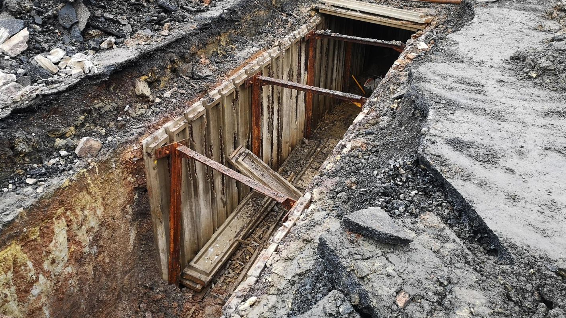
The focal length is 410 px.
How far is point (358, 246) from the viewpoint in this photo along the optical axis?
8.09ft

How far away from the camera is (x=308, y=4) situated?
8430 mm

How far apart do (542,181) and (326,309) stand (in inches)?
74.3

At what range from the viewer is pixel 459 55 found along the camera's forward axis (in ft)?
16.6

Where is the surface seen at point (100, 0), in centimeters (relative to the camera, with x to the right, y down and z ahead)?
(-259, -224, 578)

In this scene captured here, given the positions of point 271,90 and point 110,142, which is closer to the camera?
point 110,142

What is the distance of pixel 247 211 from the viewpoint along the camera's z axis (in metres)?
6.47

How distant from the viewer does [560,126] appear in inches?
142

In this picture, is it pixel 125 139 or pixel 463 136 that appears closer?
pixel 463 136

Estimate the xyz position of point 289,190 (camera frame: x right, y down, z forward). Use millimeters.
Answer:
(95, 473, 6234)

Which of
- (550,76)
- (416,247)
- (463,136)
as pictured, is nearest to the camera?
(416,247)

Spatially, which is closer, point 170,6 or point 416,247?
point 416,247

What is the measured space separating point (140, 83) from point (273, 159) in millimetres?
2962

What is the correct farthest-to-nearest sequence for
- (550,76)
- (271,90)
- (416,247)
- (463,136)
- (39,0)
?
1. (271,90)
2. (39,0)
3. (550,76)
4. (463,136)
5. (416,247)

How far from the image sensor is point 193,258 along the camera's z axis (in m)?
5.71

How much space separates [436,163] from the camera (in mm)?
3057

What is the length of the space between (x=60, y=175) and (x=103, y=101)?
44.2 inches

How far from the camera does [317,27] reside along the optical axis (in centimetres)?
806

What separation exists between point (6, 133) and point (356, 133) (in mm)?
3400

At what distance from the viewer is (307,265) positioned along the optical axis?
260 centimetres

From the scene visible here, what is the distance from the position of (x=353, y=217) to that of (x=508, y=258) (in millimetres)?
889

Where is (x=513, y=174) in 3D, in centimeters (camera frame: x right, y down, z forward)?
(167, 11, 301)

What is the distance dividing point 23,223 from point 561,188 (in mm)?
4332
